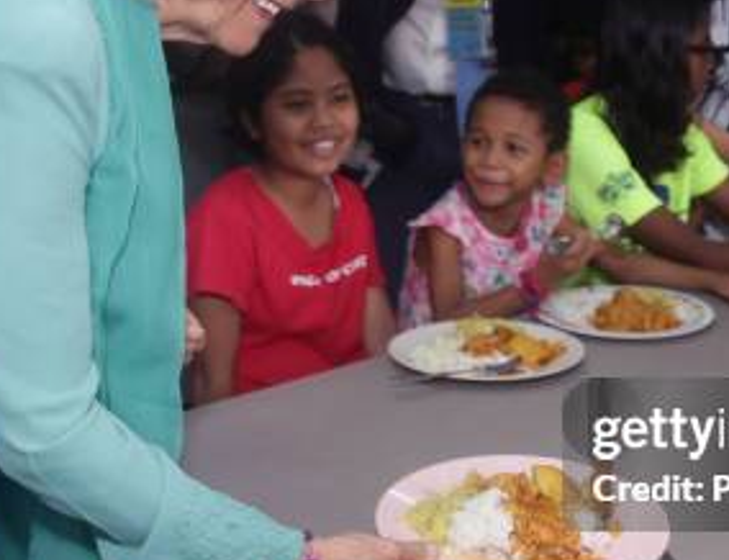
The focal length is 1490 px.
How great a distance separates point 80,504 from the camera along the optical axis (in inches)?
43.6

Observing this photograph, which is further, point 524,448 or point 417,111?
point 417,111

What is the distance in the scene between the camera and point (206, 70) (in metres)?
2.77

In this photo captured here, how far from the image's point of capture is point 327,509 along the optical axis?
56.0 inches

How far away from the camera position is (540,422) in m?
1.64

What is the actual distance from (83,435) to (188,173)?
7.90 feet

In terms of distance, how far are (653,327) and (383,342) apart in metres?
0.46

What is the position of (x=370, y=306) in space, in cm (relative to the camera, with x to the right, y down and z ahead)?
(1, 4, 227)

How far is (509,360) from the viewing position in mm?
1767

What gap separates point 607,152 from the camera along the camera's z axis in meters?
2.39

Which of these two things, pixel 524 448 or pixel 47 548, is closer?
pixel 47 548

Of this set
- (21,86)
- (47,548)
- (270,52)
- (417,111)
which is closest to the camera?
(21,86)

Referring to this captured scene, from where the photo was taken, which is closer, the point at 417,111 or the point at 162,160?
the point at 162,160

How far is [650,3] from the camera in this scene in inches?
93.9

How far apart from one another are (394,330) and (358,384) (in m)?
0.54

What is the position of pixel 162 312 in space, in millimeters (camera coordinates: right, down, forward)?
(-167, 27, 1242)

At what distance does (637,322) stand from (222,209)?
0.61 meters

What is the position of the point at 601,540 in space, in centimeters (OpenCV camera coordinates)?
(21, 23, 129)

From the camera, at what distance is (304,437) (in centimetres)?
160

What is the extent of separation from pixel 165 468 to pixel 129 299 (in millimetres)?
156

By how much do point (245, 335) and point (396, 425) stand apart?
574 mm

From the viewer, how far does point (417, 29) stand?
111 inches

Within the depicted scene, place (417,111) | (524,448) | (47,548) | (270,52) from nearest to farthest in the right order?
(47,548)
(524,448)
(270,52)
(417,111)
